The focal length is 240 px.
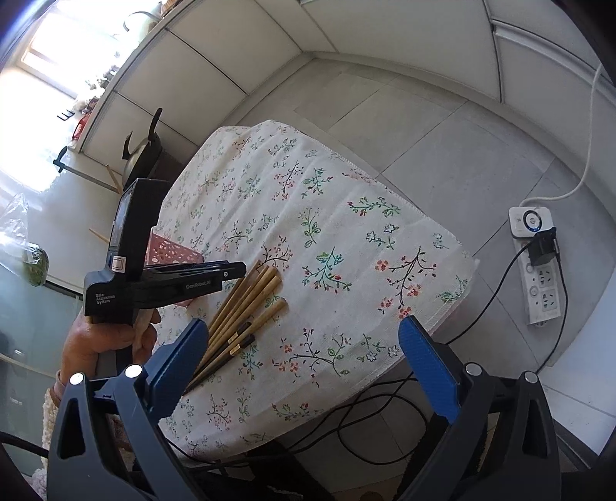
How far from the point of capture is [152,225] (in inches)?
6.27

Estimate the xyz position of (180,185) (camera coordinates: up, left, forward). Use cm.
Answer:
(18.6, 33.2, 55.5)

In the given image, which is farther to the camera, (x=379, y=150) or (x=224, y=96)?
(x=224, y=96)

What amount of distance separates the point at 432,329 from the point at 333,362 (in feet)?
0.29

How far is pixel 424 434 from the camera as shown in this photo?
301 mm

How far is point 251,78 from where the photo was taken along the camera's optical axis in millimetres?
1002

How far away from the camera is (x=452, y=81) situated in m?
0.40

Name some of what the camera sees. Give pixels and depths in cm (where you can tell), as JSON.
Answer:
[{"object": "holder", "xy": [169, 251], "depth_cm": 31.1}, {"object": "chopsticks", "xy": [246, 305], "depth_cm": 27.1}, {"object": "power strip", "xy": [541, 289]}, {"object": "stool", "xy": [146, 154], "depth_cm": 82.3}]

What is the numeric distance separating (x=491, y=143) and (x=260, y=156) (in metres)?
0.53

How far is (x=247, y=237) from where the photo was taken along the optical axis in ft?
1.03

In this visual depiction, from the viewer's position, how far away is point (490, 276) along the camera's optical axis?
33.5 cm

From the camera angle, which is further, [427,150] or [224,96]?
[224,96]

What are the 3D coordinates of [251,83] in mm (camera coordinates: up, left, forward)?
(940, 292, 1027)

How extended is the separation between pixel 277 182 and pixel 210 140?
1.260 ft

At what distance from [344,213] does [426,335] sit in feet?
0.55

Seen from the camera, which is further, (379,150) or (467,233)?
(379,150)

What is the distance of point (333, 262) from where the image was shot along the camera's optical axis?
0.737 ft

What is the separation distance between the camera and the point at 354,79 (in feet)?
2.46
